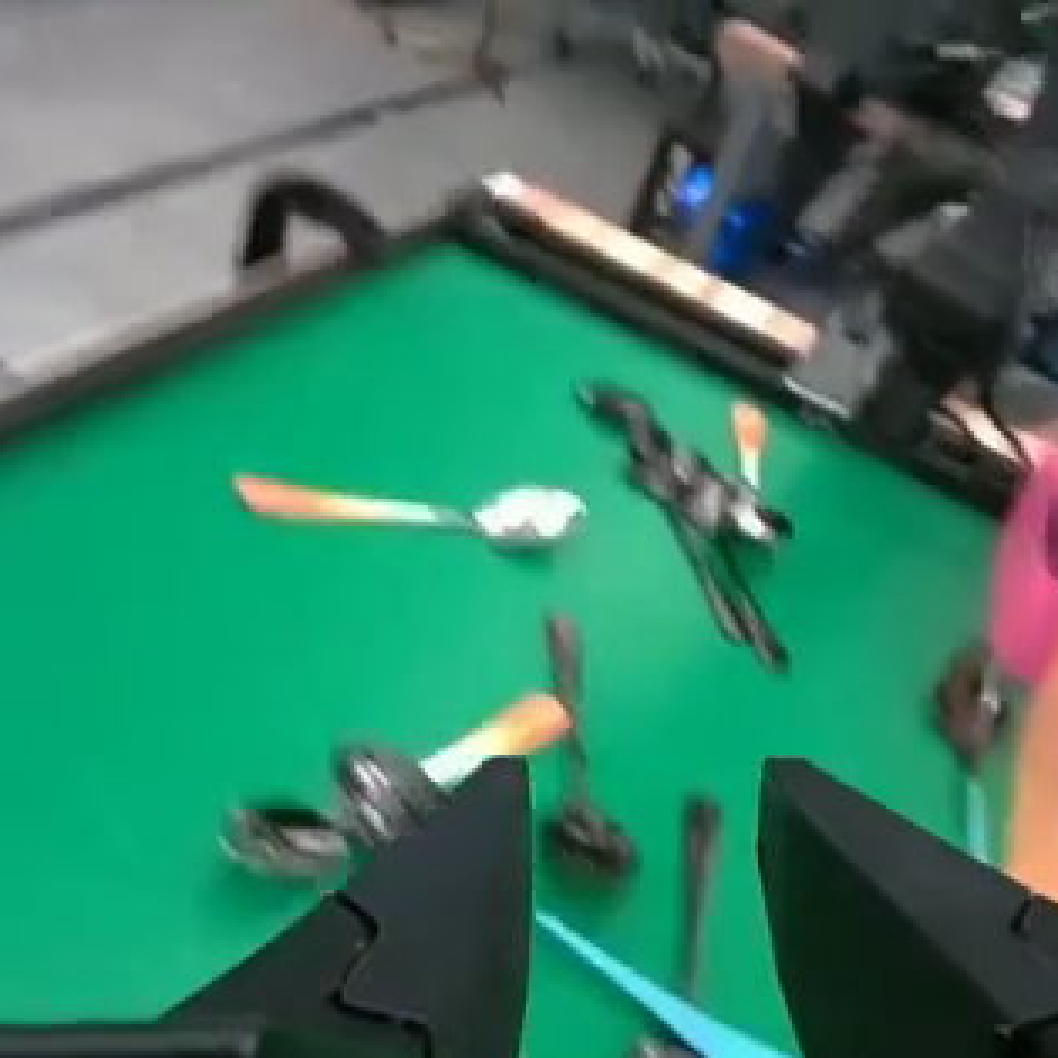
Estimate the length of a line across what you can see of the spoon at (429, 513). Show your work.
Real span ≈ 16.8 cm
Edges: (246, 507), (579, 519)
Span in pixels = √((579 - 246)² + (519 - 507)²) = 333 px
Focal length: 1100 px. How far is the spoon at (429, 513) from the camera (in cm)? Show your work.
Distance = focal length × real span / span in pixels = 1100 × 16.8 / 333 = 55.5 cm
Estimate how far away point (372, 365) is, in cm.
65.0
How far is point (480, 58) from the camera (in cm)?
398.4
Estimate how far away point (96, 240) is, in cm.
224.9
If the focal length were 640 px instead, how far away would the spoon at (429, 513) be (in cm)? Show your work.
Distance = focal length × real span / span in pixels = 640 × 16.8 / 333 = 32.3 cm
